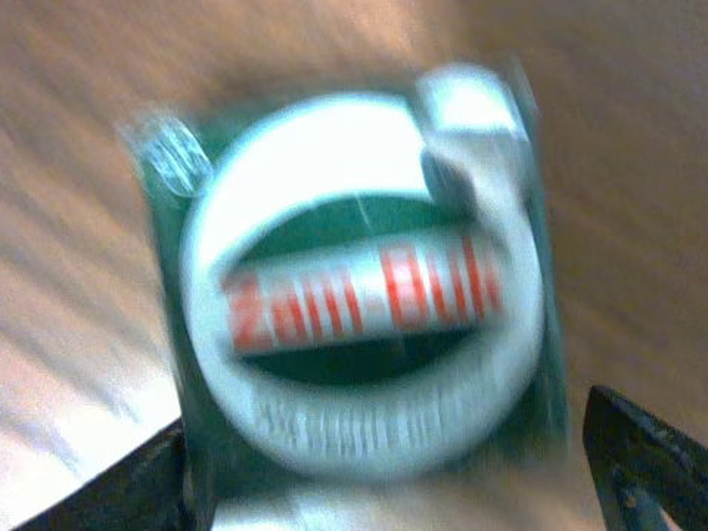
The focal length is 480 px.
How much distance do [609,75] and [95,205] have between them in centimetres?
11.0

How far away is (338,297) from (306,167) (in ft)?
0.067

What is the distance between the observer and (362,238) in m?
0.073

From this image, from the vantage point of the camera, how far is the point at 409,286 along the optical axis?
7.3cm

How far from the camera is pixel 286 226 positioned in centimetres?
7.4

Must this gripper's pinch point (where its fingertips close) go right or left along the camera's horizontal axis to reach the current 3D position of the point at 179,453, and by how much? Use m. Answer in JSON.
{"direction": "left", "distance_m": 0.035}

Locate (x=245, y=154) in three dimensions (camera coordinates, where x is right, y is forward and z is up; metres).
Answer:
(-0.017, 0.075, 0.017)

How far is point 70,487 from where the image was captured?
0.102 meters

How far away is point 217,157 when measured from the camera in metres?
0.075

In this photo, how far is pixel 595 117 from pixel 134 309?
0.341 feet

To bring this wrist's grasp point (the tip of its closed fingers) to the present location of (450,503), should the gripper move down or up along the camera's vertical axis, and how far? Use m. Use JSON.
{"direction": "down", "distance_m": 0.018}

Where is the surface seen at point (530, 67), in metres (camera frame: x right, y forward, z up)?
(0.037, 0.098, 0.042)

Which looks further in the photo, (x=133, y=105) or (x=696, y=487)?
(x=133, y=105)

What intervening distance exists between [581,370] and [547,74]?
0.211 feet

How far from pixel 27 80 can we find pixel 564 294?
0.384 ft

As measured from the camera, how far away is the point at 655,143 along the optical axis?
0.099 meters

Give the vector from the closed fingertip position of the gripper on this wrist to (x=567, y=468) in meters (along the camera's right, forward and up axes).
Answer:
(0.041, 0.009, -0.011)

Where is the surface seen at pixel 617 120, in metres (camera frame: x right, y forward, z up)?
(0.057, 0.099, 0.031)

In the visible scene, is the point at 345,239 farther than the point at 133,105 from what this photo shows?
No

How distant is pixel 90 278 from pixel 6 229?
0.060 feet

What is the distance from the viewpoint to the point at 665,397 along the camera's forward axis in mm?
103

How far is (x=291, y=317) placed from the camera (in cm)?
7.4

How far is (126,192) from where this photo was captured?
9.8 centimetres

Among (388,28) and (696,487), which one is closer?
(696,487)

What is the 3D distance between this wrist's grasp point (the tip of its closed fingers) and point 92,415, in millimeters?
60
